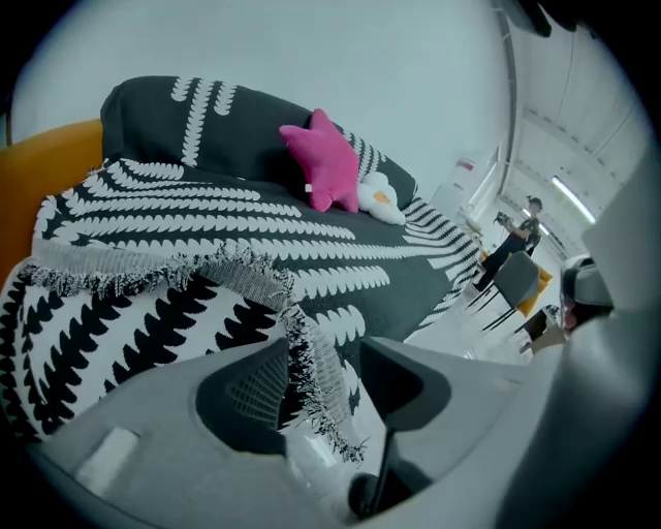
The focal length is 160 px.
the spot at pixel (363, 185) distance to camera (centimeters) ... 66.9
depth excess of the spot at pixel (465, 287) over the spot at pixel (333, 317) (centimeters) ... 58.0
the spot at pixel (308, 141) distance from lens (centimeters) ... 35.9
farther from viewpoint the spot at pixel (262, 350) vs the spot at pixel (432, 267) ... spot at pixel (432, 267)
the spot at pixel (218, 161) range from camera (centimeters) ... 35.0
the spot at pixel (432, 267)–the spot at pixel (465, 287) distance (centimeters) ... 55.3
